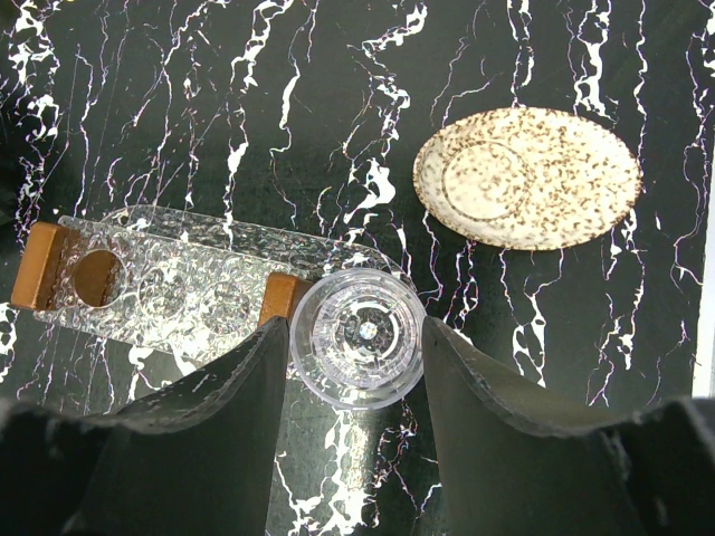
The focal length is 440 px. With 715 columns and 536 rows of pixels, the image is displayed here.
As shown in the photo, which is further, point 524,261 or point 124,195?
point 124,195

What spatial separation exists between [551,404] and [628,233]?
32.4 cm

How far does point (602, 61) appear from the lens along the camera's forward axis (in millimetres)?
357

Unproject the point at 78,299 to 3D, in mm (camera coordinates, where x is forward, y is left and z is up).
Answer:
(300, 196, -19)

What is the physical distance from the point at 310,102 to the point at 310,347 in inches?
8.66

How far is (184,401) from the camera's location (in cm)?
7.8

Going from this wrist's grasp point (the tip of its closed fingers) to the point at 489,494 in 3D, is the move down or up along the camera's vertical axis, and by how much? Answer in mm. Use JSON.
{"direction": "down", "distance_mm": 18}

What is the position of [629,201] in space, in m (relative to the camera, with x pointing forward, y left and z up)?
(0.335, -0.207, 0.055)

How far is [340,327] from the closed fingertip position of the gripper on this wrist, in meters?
0.131

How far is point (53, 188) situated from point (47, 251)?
0.425 feet

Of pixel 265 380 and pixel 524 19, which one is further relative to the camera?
pixel 524 19

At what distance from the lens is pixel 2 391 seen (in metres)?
0.372

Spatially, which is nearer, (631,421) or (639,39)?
(631,421)

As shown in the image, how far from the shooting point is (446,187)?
13.83 inches

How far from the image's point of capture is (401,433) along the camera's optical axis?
342 mm

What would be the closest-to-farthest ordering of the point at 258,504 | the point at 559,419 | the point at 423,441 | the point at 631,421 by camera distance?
the point at 631,421 < the point at 559,419 < the point at 258,504 < the point at 423,441

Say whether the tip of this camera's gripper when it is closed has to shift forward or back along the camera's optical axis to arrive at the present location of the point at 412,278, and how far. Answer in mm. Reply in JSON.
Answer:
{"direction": "forward", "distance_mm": 204}

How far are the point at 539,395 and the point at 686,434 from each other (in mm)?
49

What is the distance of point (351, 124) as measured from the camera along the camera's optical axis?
0.370 m

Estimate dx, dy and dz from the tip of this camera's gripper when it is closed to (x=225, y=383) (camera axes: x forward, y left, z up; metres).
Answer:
(-0.061, 0.026, -0.003)

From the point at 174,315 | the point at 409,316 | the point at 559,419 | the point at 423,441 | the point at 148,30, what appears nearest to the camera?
the point at 559,419

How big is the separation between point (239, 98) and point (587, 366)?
362 mm

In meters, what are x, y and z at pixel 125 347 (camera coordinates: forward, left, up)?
(0.368, 0.200, -0.064)

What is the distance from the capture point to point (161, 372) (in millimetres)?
362

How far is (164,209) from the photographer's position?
1.229ft

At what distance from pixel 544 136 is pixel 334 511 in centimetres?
34.1

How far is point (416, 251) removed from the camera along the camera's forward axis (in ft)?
1.163
